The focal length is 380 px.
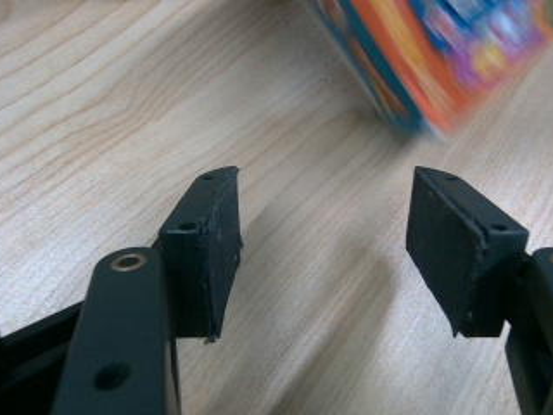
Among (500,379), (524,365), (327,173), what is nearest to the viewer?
(524,365)

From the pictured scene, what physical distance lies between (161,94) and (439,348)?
4.81 inches

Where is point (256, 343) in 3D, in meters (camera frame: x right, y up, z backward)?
(-0.005, -0.036, -0.100)

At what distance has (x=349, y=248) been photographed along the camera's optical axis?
115 millimetres

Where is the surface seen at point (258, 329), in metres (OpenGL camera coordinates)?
(-0.005, -0.033, -0.102)

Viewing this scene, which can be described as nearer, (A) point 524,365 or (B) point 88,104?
(A) point 524,365

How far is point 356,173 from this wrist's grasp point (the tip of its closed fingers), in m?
0.02

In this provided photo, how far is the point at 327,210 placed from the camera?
120 millimetres

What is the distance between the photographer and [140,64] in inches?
5.52

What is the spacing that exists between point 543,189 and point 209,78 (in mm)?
129

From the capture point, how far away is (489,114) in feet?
0.48

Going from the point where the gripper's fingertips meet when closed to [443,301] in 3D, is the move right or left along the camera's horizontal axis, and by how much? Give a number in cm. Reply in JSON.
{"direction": "right", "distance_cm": 2.0}

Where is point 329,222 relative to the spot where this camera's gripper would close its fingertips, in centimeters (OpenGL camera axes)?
(0.0, -0.3, -0.7)

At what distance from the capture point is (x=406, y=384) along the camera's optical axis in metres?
0.10

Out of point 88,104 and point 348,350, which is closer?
point 348,350

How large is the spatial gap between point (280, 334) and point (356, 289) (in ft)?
0.08

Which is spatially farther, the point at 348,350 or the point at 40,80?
the point at 40,80

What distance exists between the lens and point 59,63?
0.451ft

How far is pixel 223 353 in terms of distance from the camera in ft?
0.32

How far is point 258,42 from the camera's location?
5.94 inches

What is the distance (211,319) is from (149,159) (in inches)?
2.70

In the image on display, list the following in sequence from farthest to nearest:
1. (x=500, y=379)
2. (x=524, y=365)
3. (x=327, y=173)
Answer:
(x=327, y=173) → (x=500, y=379) → (x=524, y=365)

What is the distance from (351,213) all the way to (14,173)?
0.340ft

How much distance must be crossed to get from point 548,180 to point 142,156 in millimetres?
144

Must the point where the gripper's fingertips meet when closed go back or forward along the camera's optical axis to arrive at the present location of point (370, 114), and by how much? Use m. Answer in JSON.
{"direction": "forward", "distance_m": 0.029}

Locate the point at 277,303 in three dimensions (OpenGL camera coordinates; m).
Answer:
(0.000, -0.027, -0.105)

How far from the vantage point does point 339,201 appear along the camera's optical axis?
0.12m
